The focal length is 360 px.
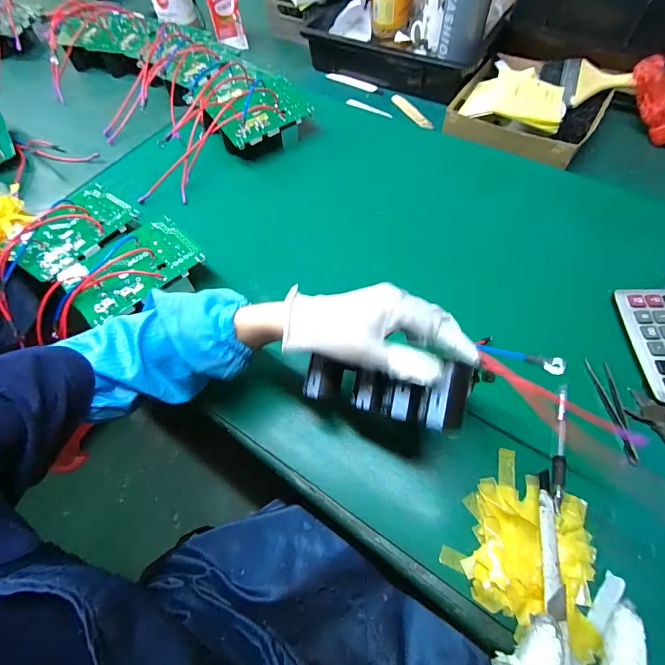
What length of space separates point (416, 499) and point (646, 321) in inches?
13.58

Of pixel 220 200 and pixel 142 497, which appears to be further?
pixel 142 497

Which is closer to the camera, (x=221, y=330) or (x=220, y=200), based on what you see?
(x=221, y=330)

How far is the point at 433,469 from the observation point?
37.2 centimetres

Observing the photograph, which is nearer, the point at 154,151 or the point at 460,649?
the point at 460,649

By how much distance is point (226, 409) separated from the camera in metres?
0.414

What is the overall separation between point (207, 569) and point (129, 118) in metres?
0.816

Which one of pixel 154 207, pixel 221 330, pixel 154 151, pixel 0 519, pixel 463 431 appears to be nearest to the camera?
pixel 0 519

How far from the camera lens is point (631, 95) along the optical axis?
655mm

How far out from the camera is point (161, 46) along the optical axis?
2.552 ft

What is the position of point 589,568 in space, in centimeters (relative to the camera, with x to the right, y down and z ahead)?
(23.0, 21.1, 32.0)

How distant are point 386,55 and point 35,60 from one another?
91.9cm

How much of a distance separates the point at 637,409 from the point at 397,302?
0.318m

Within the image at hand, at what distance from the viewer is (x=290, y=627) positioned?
1.345ft

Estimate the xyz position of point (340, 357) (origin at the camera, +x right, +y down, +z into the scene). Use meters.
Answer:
(0.006, 0.019, 0.281)

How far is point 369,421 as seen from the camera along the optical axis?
0.407m

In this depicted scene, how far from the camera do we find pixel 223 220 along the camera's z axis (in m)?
0.616

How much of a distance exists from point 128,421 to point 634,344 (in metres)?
1.299

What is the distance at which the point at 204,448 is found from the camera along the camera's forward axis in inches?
45.76

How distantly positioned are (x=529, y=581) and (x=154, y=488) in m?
1.077

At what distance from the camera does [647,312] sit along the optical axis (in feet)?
1.408

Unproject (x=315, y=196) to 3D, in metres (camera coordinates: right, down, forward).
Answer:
(-0.030, -0.240, 0.635)

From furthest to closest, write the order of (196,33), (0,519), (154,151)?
(196,33)
(154,151)
(0,519)
